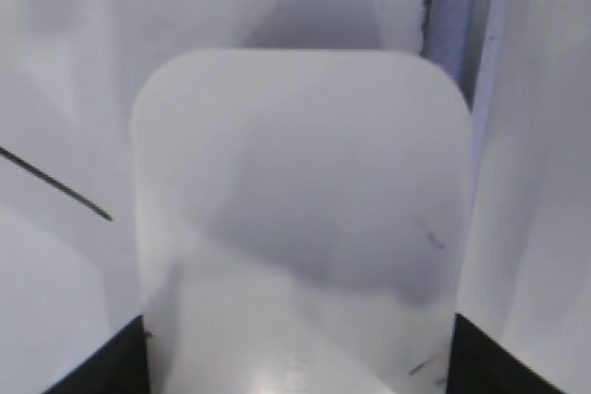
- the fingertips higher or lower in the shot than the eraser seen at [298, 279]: Lower.
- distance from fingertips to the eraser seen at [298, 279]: 0.027 meters.
